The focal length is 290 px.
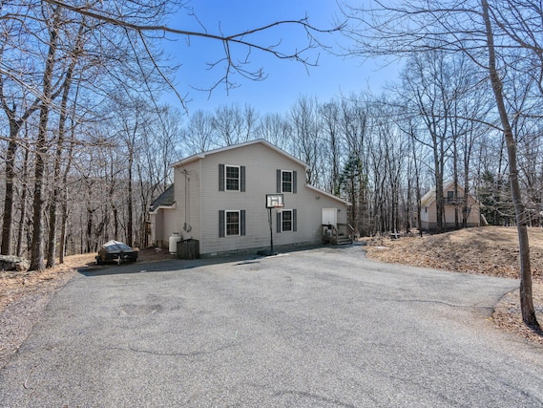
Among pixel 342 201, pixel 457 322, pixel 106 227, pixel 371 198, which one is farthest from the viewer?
pixel 371 198

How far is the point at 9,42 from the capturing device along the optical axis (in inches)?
114

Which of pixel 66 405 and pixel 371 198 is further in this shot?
pixel 371 198

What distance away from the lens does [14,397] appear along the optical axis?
118 inches

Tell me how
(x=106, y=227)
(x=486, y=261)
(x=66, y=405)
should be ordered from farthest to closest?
(x=106, y=227) → (x=486, y=261) → (x=66, y=405)

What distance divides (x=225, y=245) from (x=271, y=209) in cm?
295

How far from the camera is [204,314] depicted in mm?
5573

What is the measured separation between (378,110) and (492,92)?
2.12 meters

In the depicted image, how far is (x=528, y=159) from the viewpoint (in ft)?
19.1

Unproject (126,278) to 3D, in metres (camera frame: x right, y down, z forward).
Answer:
(-4.57, 2.35, 9.28)

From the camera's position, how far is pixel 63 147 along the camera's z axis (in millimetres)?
4424

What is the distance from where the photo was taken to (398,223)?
112 feet

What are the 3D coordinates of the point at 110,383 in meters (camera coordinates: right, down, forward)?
(-1.79, 1.99, 3.27)

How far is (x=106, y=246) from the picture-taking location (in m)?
13.2

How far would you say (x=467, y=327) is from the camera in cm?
483

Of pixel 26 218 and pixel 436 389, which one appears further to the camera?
pixel 26 218

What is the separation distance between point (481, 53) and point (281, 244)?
1279cm

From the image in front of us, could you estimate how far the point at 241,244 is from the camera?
14.6 m

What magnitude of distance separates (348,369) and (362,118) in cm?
2244

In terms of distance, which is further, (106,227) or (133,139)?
(106,227)

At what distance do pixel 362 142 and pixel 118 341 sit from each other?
2720cm

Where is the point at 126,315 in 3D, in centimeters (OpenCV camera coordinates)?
(-273, 211, 555)

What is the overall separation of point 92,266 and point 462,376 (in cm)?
1332
